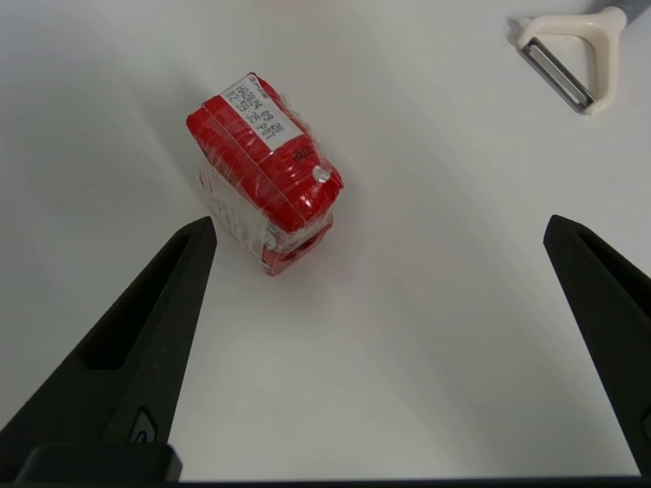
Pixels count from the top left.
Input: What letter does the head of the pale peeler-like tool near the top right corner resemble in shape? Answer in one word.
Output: Y
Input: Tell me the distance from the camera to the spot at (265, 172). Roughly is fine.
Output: ~0.13 metres
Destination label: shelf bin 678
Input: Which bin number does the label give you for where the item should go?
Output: Shelf bin 678
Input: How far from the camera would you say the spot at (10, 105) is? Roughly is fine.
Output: ~0.22 metres
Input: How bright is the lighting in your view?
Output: Fairly dim and soft
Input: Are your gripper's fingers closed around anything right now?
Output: No, your gripper's fingers are open and hold nothing.
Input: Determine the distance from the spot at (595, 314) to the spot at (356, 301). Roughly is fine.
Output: ~0.13 metres
